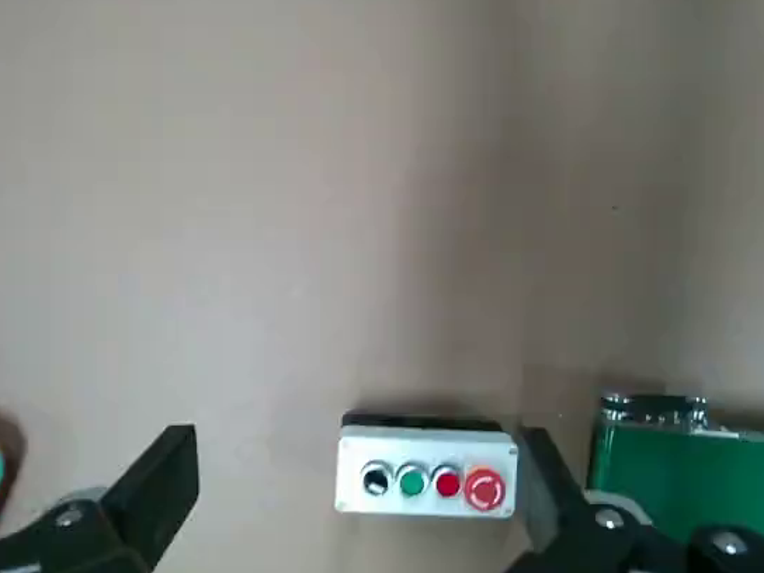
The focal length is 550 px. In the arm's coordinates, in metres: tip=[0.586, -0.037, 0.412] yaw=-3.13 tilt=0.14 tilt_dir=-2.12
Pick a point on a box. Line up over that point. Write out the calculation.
Box: at (424, 471)
Where the gripper would land: (358, 305)
Offset right in the image ≈ 0.061 m
Offset up in the image ≈ -0.149 m
Image right, in the arm's axes = (cos(yaw), sin(yaw)) = (cos(-3.13), sin(-3.13)) = (-1.000, -0.012)
Image up, in the arm's axes = (-sin(yaw), cos(yaw)) = (0.012, -1.000)
Move = offset right × image right + offset up × image up = 0.061 × (-1.000, -0.012) + (-0.149) × (0.012, -1.000) = (-0.063, 0.148) m
Goal = tip + move = (0.586, -0.037) + (-0.063, 0.148) = (0.523, 0.111) m
Distance to move = √((-0.063)² + 0.148²) = 0.161 m
Lined up to begin with (within 0.02 m)? 0.161 ≥ 0.02, so no
